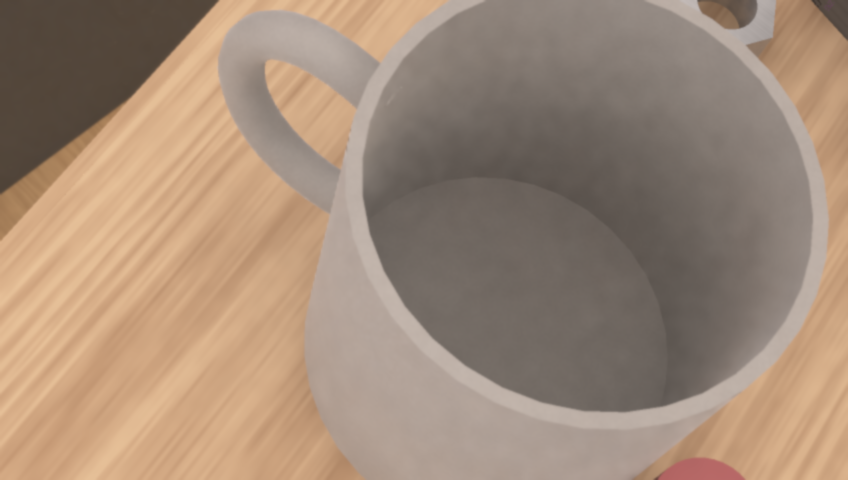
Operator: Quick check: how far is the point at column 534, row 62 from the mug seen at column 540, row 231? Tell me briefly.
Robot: Straight line: 6.3 cm.
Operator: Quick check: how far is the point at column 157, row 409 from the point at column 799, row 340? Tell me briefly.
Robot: Straight line: 15.6 cm.
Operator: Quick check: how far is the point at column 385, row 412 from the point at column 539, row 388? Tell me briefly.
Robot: Straight line: 6.7 cm.
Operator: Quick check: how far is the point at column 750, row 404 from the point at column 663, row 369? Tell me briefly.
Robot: Straight line: 2.4 cm.
